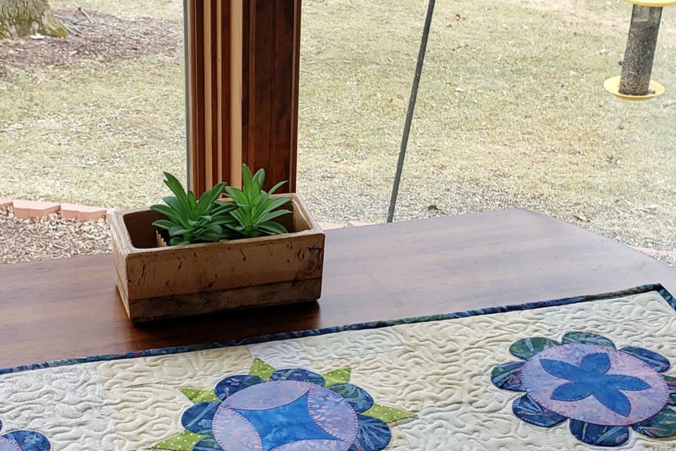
I need to know: is the wooden planter box over 4 metres from the camera?
No
I need to know: is pixel (51, 425) over 4 metres from the camera?
No
I need to know: is pixel (567, 321) over 5 metres from the camera?
No
I need to know: is pixel (27, 234) over 4.3 metres from the camera?
No
I need to know: is pixel (195, 238) over 1 metre from the camera?
Yes
Say how far pixel (51, 425) is from the wooden planter box at pixel (215, 267). Answer in m. Number only.
0.29
